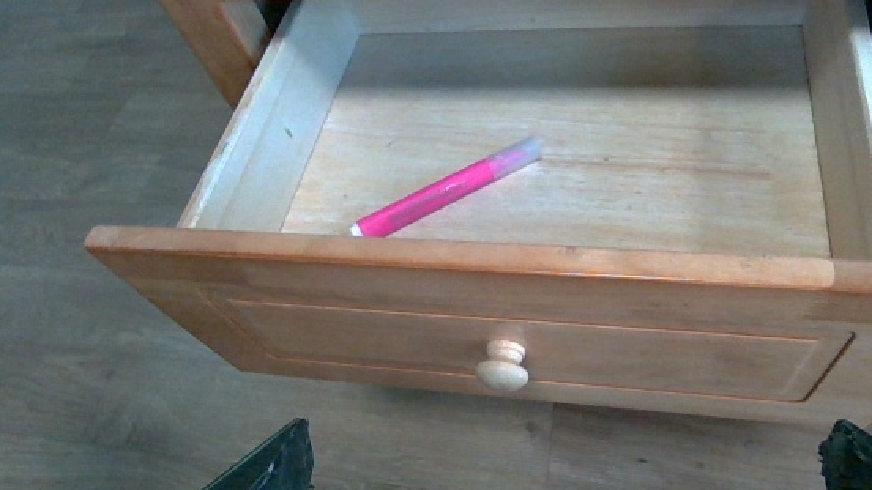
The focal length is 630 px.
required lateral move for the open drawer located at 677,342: right
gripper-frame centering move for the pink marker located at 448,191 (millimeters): left 43 and down 68
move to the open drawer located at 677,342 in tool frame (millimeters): right 65, down 82 and forward 146
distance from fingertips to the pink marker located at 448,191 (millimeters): 299
